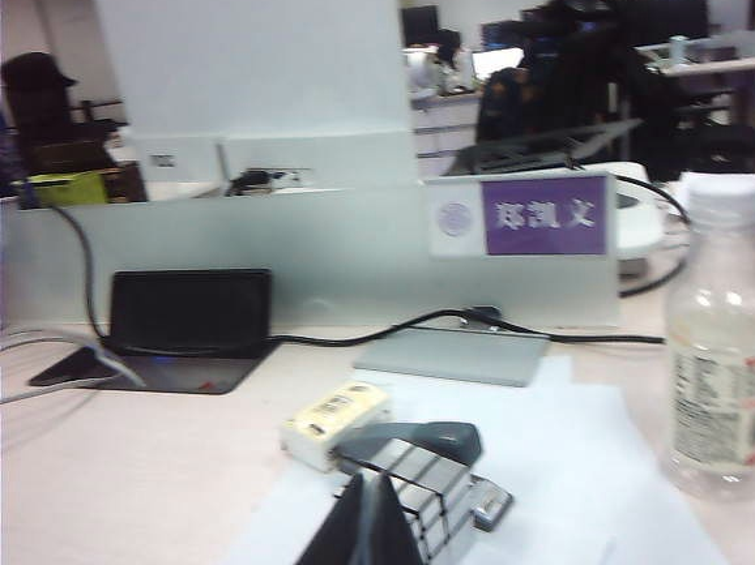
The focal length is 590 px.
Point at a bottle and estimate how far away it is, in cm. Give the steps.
Location: (721, 309)
Opposite edges: (720, 499), (725, 175)
Apparent span = √((725 - 720)² + (499 - 175)²) = 324 px
Physical span ≈ 20.4 cm
Depth = focal length · physical span / apparent span = 590 · 20.4 / 324 = 37.1 cm
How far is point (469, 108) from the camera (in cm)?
367.6
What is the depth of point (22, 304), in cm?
83.9
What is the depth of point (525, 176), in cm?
57.7
